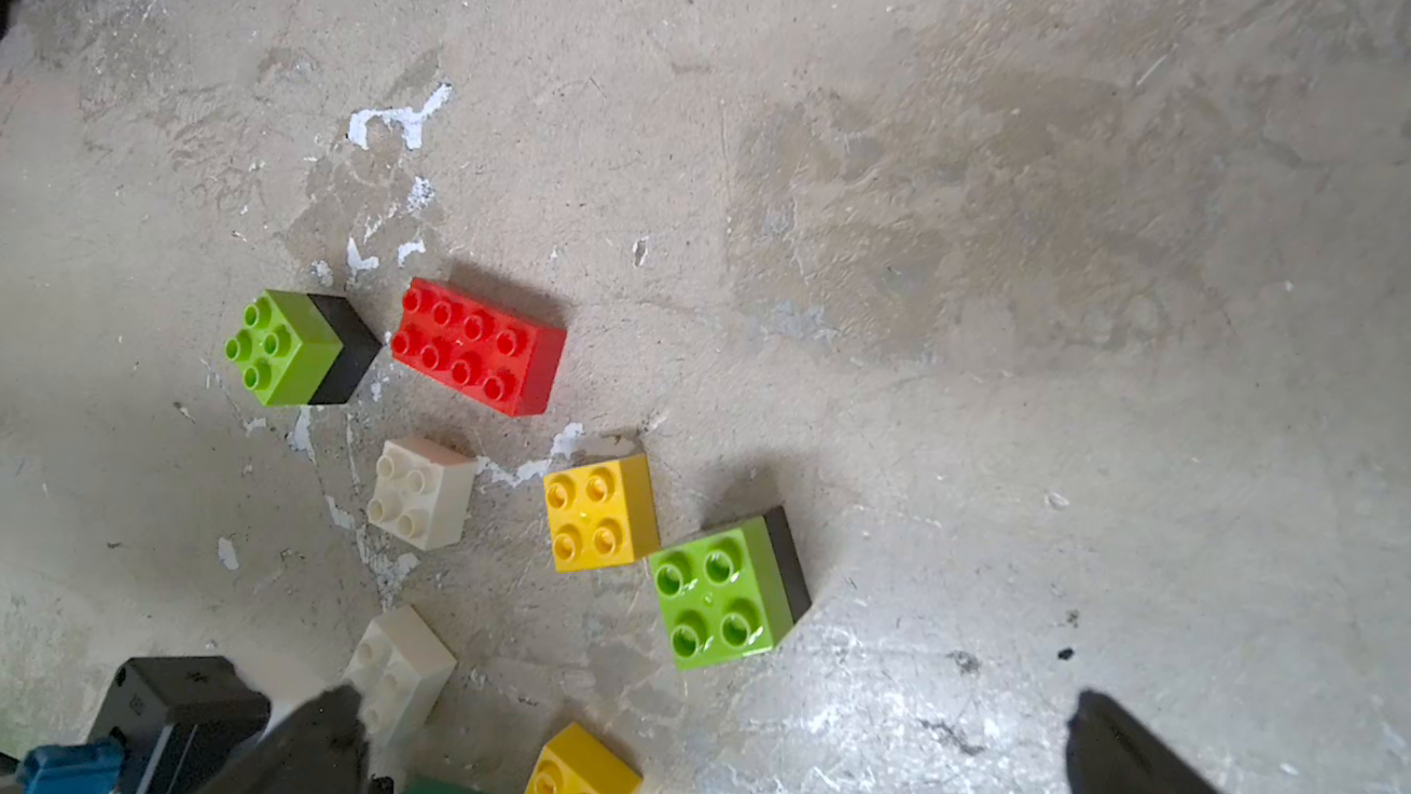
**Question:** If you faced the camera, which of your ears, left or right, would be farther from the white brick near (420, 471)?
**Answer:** Left.

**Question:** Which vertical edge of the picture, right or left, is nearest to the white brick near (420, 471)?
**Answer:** Left.

